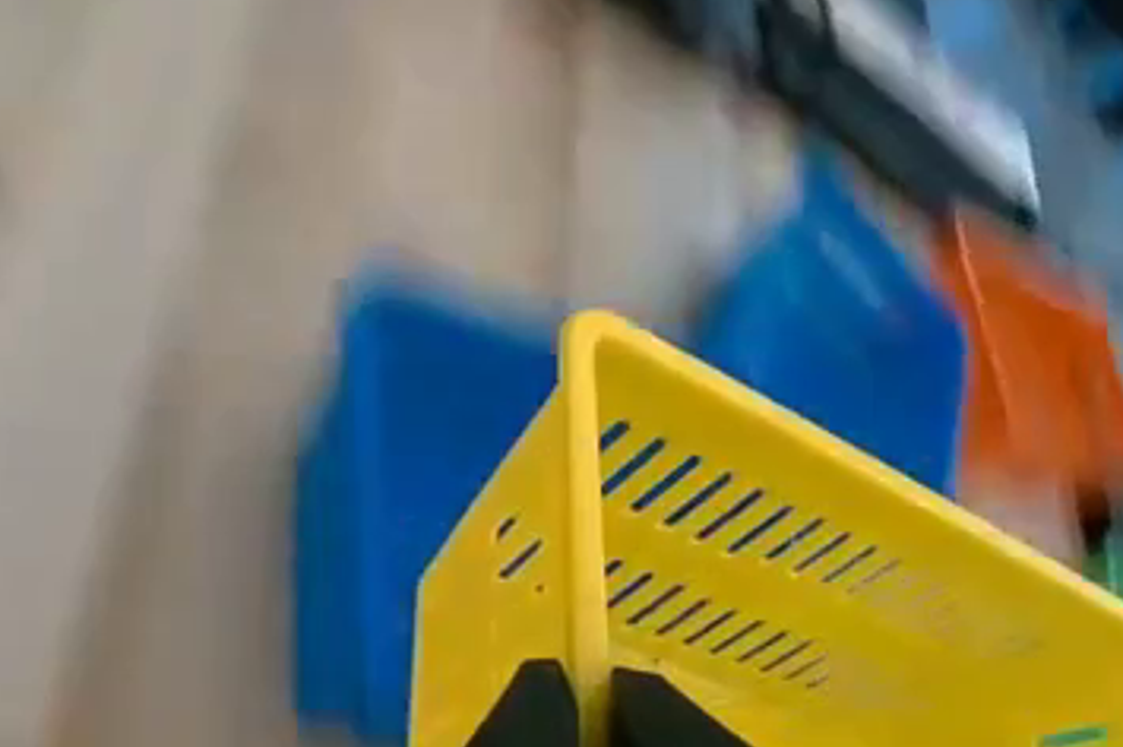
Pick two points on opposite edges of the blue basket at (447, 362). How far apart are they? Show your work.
Actual size ≈ 11.6 cm
Opposite edges: (332, 723), (462, 296)
Apparent size = √((462 − 332)² + (723 − 296)²) = 446 px
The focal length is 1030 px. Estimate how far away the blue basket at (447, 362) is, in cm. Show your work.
Depth = focal length × actual size / apparent size = 1030 × 11.6 / 446 = 26.8 cm
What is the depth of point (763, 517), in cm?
16.6
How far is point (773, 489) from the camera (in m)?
0.162
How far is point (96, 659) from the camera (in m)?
0.241
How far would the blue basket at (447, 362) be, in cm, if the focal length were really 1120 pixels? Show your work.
Depth = focal length × actual size / apparent size = 1120 × 11.6 / 446 = 29.1 cm
